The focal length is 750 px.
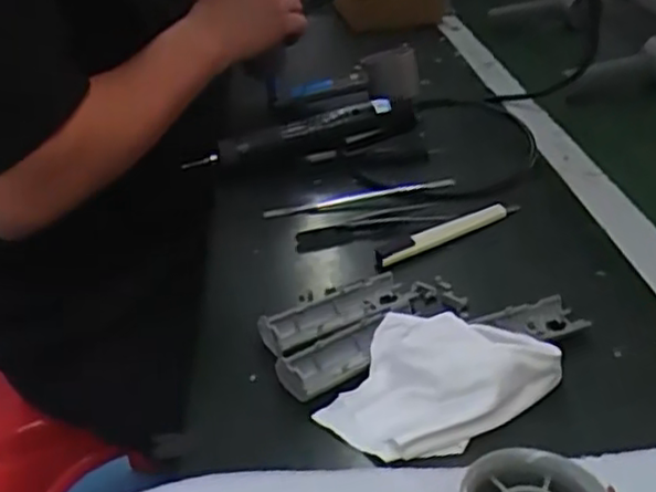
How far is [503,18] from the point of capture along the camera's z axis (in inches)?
45.32

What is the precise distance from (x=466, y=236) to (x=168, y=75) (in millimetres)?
368

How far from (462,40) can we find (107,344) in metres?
0.676

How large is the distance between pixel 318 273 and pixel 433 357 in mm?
156

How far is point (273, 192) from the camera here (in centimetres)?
72.2

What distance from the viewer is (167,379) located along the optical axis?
0.832m

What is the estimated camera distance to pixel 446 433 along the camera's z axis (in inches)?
15.58

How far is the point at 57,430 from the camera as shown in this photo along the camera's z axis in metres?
0.833

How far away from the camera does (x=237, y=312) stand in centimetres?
78.4

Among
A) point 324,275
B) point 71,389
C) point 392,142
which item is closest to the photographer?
point 324,275

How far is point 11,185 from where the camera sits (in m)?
0.596

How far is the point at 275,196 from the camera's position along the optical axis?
2.352 feet

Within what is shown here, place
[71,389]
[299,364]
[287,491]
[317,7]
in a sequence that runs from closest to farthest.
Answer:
[287,491] < [299,364] < [71,389] < [317,7]

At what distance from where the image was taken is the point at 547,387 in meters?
0.427

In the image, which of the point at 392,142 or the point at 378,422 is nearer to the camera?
the point at 378,422

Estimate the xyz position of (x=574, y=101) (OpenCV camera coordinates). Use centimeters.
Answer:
(27.8, -16.3, 86.1)

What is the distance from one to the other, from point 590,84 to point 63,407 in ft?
2.307

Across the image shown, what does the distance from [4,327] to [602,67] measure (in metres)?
0.717

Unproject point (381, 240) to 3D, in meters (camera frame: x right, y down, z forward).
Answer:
(0.042, -0.004, 0.588)

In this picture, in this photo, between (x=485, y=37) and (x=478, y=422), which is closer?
(x=478, y=422)

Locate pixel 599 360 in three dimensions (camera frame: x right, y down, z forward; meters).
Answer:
(0.161, 0.068, 0.453)

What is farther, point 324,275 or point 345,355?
point 324,275

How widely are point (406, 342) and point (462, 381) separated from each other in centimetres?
4.3
